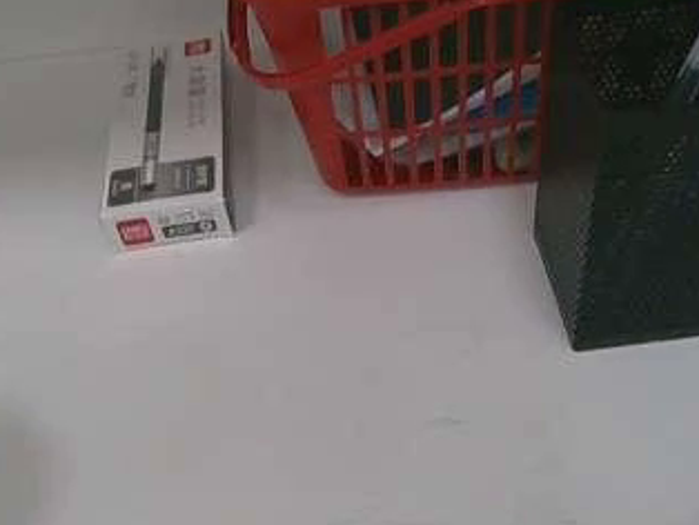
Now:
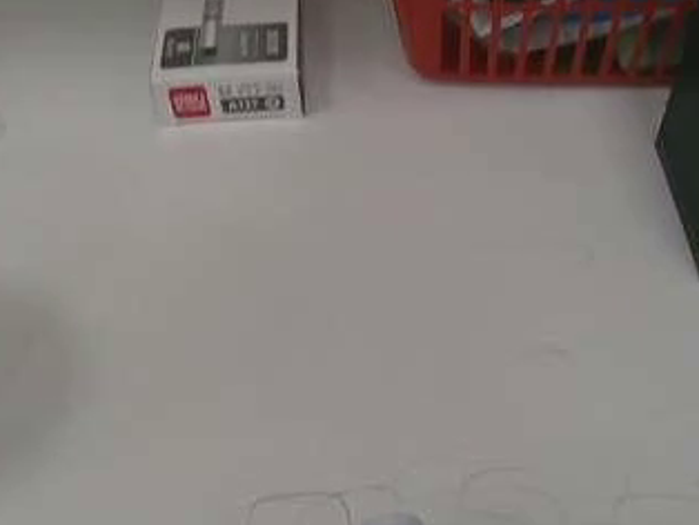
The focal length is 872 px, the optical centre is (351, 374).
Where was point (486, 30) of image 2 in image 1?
[379, 150]
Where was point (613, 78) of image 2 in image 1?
[495, 179]
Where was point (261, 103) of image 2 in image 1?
[196, 227]
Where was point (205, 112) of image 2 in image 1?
[149, 239]
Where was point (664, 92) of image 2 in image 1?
[534, 189]
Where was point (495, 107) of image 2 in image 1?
[397, 213]
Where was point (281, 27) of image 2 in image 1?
[209, 161]
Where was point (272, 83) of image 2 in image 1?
[204, 210]
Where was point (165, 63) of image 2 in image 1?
[112, 201]
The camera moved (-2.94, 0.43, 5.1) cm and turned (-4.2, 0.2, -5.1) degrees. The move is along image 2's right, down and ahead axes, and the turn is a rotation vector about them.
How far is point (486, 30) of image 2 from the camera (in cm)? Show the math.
Match in image 1: (379, 150)
Lens distortion: small
Without the rotation = (379, 150) rotated by (4.2, -0.2, 5.1) degrees = (400, 84)
Disparity in x = 400 - 486 = -86 px
Pixels from centre = 400 - 351 = 49 px
Depth = (focal length · move right - pixels from centre · move ahead) / disparity = (872 · (-2.94) - 49 · 5.1) / (-86) = (-2563.68 - 249.9) / (-86) = -2813.58 / (-86) = 32.7 cm
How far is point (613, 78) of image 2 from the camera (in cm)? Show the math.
Match in image 1: (495, 179)
Lens distortion: small
Without the rotation = (495, 179) rotated by (4.2, -0.2, 5.1) degrees = (515, 125)
Disparity in x = 515 - 613 = -98 px
Pixels from centre = 515 - 351 = 164 px
Depth = (focal length · move right - pixels from centre · move ahead) / disparity = (872 · (-2.94) - 164 · 5.1) / (-98) = (-2563.68 - 836.4) / (-98) = -3400.08 / (-98) = 34.7 cm
